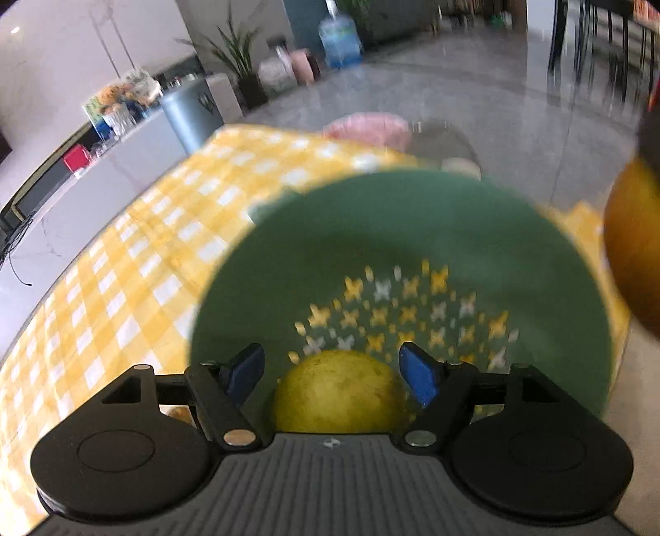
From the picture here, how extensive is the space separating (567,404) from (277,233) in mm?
164

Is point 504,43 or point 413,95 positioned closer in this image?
point 413,95

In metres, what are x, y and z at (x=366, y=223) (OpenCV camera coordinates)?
(0.023, -0.034, 0.198)

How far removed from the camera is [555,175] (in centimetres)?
81.0

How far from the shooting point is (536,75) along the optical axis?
1.393 m

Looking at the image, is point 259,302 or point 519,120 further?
point 519,120

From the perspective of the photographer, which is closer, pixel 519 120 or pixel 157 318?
pixel 157 318

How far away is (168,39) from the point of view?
46.20 inches

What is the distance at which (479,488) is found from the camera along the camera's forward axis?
0.136 feet

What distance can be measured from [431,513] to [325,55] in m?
2.531

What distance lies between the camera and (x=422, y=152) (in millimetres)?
596

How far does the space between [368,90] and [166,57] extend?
1186 mm

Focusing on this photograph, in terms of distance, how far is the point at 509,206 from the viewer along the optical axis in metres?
0.146

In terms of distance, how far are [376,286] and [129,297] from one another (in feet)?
0.820

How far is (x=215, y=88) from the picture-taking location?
133.6cm

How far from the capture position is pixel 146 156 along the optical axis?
49.73 inches

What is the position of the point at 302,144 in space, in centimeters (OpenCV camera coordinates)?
(-3.7, -16.6, 36.5)

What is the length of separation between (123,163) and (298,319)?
1.521 meters

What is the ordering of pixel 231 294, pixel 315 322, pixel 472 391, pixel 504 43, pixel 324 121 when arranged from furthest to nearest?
pixel 504 43
pixel 324 121
pixel 315 322
pixel 231 294
pixel 472 391

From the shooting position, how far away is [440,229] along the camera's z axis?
0.187 m

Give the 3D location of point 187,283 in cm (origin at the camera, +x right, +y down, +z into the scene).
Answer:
(-13.3, 0.6, 26.4)

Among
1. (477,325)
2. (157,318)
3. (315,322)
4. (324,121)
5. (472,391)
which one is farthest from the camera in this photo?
(324,121)

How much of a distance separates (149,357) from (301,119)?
1440 mm
